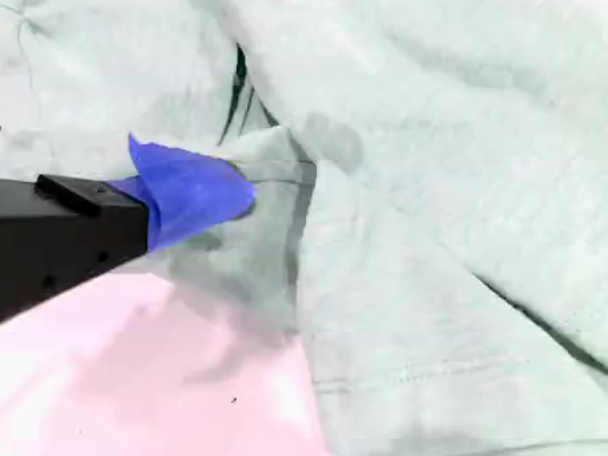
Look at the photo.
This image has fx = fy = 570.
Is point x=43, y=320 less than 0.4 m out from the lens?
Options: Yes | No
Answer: Yes
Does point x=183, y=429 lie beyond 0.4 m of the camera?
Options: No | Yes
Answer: No
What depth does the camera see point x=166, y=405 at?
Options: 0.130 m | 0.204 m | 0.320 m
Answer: 0.204 m
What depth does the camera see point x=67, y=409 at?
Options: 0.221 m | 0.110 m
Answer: 0.221 m
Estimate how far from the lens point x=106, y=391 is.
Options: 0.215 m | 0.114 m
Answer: 0.215 m
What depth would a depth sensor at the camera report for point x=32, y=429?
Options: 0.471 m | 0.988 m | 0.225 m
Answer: 0.225 m
